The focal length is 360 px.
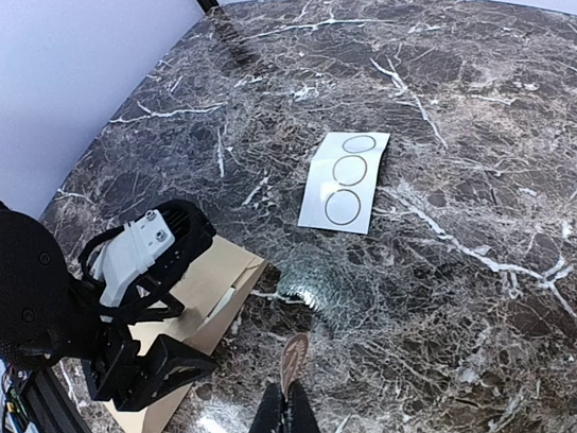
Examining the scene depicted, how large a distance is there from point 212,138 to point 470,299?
349mm

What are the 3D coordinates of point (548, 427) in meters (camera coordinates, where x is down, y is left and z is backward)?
(0.141, -0.174, -0.171)

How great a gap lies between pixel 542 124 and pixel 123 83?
0.719 meters

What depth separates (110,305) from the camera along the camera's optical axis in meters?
0.208

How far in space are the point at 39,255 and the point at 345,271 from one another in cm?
22.4

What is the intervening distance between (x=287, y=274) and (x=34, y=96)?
0.570 m

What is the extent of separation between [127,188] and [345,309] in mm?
352

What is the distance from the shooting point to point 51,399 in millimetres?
341

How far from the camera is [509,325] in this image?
0.218m

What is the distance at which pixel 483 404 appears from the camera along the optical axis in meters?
0.200

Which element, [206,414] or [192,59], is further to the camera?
[192,59]

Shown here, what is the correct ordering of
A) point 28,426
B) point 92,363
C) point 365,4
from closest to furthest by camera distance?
point 92,363
point 28,426
point 365,4

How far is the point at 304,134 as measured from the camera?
388mm

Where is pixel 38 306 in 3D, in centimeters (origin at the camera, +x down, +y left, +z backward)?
(3.8, 10.6, -12.6)

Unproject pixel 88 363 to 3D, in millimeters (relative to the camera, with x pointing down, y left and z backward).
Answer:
(103, 139, -213)

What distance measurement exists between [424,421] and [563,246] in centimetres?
16.7

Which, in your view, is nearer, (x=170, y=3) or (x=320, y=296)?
(x=320, y=296)

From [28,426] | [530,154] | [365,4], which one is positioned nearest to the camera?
[530,154]

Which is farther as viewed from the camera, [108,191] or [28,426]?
[108,191]

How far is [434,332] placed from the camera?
0.239 m

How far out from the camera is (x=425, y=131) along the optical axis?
1.078 feet

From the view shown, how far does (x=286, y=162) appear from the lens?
1.233 feet

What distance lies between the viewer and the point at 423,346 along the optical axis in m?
0.238
